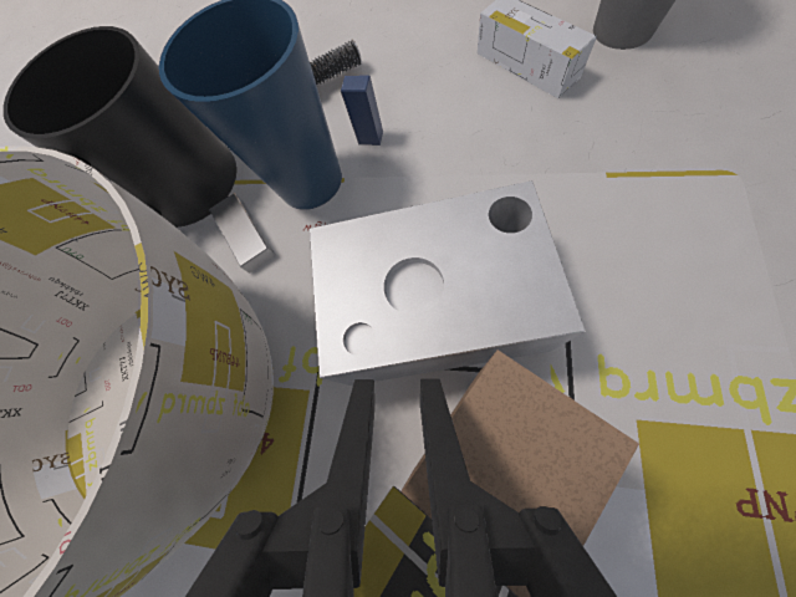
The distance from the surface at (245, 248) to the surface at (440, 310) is 16.0 cm.
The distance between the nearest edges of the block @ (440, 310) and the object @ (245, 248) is 5.1 cm.
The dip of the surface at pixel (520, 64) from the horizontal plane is 90 degrees.
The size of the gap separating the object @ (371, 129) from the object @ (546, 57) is 11.1 cm.
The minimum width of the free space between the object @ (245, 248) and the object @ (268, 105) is 2.6 cm.
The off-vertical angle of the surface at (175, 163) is 0 degrees.
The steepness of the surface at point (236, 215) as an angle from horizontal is 0 degrees.
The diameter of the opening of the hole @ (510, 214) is 2.2 cm.
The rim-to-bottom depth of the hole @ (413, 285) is 0.6 cm.
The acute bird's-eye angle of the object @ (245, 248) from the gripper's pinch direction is 56 degrees.
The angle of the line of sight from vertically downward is 20 degrees.
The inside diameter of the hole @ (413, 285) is 3.1 cm.
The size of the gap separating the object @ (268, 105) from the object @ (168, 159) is 3.1 cm.
